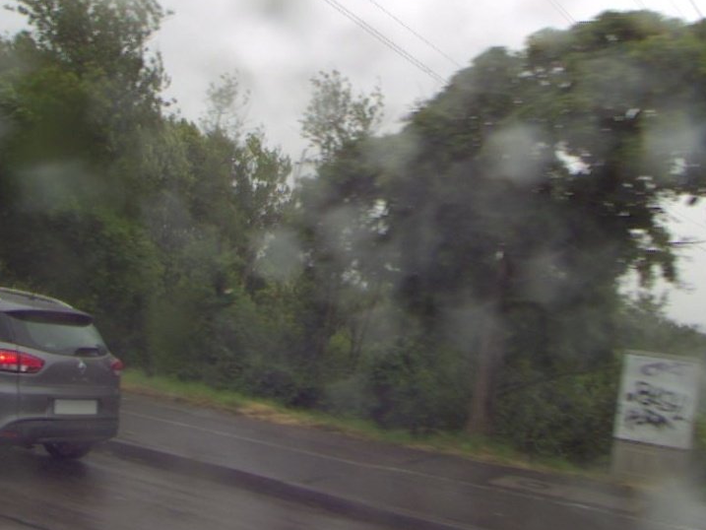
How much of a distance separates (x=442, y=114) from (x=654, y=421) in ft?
13.0

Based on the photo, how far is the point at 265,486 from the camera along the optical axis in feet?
28.6

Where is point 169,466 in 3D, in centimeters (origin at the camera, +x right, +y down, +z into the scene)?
(-174, 184, 906)

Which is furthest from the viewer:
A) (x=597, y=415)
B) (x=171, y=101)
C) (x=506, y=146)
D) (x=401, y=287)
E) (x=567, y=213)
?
(x=171, y=101)

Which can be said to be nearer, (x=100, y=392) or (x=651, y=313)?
(x=100, y=392)

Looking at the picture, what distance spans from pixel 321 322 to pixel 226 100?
682 cm

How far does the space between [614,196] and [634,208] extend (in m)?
0.25

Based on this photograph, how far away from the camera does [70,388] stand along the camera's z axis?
7.35 meters

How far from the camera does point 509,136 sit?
991cm

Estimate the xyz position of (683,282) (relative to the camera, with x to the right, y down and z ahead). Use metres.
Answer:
(4.14, 0.22, 12.52)

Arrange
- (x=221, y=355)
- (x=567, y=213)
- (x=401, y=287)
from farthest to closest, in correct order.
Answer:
(x=221, y=355) > (x=401, y=287) > (x=567, y=213)

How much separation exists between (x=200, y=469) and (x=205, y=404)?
4.15 meters

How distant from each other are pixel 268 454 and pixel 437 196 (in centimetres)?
373

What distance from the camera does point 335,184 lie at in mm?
12645

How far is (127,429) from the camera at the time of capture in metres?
7.80

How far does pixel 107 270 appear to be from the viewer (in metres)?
16.6

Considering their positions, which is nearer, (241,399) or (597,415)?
(241,399)

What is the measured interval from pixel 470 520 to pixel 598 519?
1.26 metres

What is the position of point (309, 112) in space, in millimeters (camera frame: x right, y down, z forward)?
(-979, -3233, 21822)

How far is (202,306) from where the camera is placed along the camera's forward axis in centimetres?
1744

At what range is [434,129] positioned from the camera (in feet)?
34.4

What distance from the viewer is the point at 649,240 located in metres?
12.1

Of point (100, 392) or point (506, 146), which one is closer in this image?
point (100, 392)
